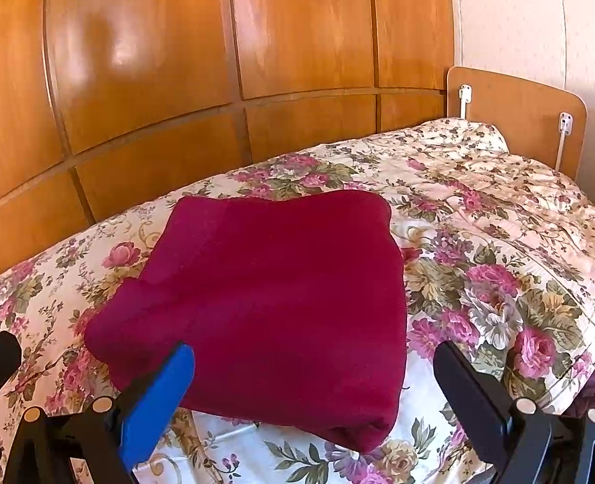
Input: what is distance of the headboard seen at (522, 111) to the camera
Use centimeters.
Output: Around 58.8 centimeters.
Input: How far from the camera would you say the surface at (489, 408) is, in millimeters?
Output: Around 58 millimeters.
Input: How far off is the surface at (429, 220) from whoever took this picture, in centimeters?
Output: The camera is 37.5 centimeters from the surface at (429, 220).
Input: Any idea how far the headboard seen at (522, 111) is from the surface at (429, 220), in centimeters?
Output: Close to 61.3 centimeters.
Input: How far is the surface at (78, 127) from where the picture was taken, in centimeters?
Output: Somewhere near 43.8 centimeters.
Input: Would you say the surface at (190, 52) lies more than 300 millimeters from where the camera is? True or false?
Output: True
